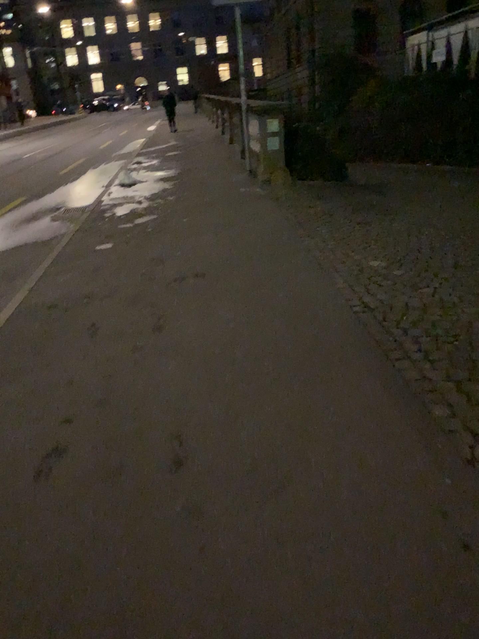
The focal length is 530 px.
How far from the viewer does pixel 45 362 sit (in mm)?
3104

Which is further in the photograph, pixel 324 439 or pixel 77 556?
pixel 324 439

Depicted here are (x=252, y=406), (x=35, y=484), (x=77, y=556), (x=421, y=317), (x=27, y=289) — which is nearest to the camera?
(x=77, y=556)

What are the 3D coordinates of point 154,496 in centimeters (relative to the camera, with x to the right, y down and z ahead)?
(-31, 68, 196)

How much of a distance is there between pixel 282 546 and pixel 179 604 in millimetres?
359

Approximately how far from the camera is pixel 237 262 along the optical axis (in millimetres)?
4445

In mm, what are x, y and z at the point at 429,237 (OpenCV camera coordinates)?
(1683, -665, 4672)

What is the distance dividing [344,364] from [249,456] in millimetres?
840

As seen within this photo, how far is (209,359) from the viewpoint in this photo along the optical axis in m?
2.92

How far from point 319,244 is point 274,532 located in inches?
129

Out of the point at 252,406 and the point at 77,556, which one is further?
the point at 252,406

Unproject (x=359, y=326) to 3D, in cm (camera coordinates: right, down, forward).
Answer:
(71, 9, 311)

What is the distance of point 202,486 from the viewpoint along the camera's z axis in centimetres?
198

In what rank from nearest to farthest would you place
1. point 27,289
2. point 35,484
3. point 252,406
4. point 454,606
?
point 454,606 < point 35,484 < point 252,406 < point 27,289

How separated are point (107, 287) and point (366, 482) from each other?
2875mm

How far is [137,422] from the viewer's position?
7.97ft

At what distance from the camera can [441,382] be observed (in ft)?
8.14

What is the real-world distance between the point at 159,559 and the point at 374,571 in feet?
2.18

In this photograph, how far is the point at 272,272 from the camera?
13.6 feet

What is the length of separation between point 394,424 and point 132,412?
1194mm

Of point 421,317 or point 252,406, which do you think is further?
point 421,317

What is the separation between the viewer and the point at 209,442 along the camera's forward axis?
7.34ft

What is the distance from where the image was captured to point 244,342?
3.06 m
